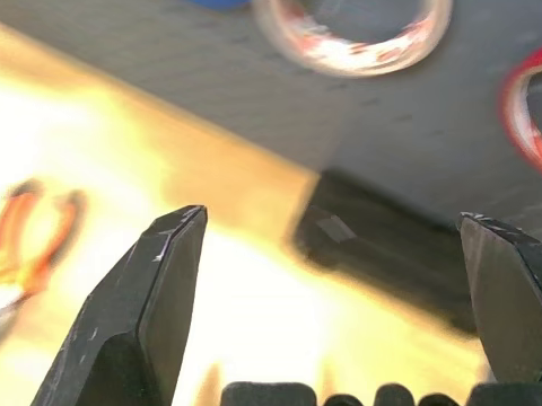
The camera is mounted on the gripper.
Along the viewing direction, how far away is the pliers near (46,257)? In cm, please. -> 37.6 cm
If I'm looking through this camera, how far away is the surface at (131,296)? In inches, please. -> 3.4 in
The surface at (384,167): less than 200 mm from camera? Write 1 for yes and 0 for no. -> 0
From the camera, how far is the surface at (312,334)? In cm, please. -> 38.6 cm
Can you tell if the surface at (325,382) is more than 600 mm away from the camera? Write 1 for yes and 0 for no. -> 0
